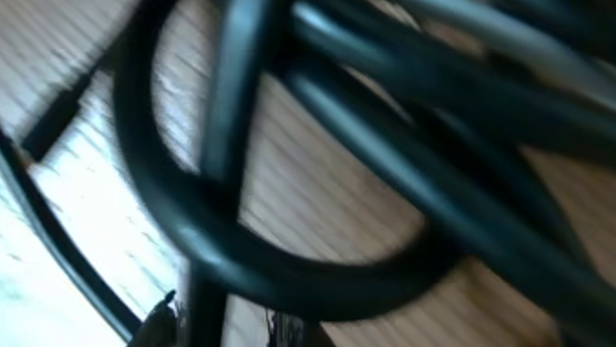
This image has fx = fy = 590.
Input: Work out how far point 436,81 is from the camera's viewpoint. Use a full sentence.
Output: The z-distance from the camera to point 436,81 is 8.7 cm.
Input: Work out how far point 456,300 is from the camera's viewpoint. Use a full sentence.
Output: The z-distance from the camera to point 456,300 is 16.3 cm.
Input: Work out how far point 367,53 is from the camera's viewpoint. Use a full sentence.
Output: The z-distance from the camera to point 367,53 is 8.5 cm.
